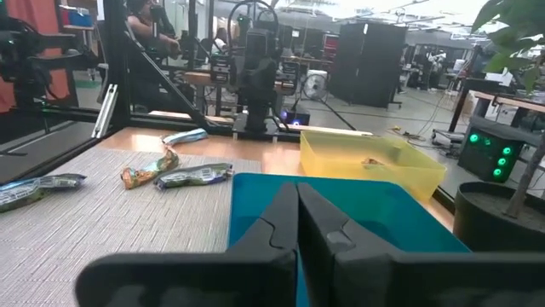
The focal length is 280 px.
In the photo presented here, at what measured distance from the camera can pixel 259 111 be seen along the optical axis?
74.2cm

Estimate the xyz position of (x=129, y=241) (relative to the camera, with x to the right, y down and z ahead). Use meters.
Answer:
(-0.174, 0.108, 0.335)

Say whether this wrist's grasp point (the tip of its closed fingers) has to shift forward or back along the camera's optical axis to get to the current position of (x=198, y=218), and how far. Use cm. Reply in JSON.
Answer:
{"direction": "forward", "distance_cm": 28.5}

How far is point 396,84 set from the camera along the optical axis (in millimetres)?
4494

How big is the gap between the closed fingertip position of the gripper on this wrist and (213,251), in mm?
262

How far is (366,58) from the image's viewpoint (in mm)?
4421

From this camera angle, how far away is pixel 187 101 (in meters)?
0.734

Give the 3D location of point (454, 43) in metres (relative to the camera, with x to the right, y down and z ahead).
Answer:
(2.791, -1.673, 4.159)

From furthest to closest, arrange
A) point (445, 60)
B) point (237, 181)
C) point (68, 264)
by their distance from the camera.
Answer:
1. point (445, 60)
2. point (237, 181)
3. point (68, 264)

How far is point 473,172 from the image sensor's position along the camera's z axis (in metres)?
3.072

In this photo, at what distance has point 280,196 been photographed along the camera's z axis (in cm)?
8.8

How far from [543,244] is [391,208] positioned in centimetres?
16.9

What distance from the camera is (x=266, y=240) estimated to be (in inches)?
2.44

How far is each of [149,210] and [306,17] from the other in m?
4.542

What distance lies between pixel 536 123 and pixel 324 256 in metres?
4.526

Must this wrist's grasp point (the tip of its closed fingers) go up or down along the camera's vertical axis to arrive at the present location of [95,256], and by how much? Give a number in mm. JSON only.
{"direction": "down", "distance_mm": 98}

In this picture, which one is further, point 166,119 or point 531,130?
point 531,130

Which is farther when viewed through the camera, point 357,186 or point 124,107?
point 124,107

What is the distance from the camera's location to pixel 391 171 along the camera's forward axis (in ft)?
1.602

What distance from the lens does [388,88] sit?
4539 millimetres

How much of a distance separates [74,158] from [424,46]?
16.136ft

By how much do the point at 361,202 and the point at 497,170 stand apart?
3.325 meters

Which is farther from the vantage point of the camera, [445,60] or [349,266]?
[445,60]

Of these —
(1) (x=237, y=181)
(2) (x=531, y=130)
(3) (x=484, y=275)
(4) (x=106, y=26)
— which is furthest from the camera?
(2) (x=531, y=130)

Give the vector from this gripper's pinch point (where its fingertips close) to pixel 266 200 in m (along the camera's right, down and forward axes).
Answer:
(-0.018, 0.052, 0.299)

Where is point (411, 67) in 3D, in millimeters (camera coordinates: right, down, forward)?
(2244, -1359, 4369)

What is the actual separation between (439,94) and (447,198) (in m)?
4.698
